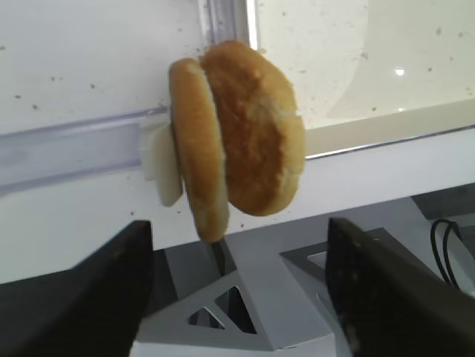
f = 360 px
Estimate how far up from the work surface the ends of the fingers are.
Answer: 0.118 metres.
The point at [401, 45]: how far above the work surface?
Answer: 0.000 metres.
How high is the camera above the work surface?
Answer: 0.216 metres.
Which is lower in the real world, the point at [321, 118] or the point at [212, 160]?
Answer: The point at [321, 118].
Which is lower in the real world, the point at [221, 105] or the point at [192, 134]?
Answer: The point at [221, 105].
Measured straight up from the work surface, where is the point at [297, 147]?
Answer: 0.085 metres.
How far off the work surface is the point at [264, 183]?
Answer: 0.070 metres.
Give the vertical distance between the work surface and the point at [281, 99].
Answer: 0.077 metres.
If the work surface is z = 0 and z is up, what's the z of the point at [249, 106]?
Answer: 0.063 metres.
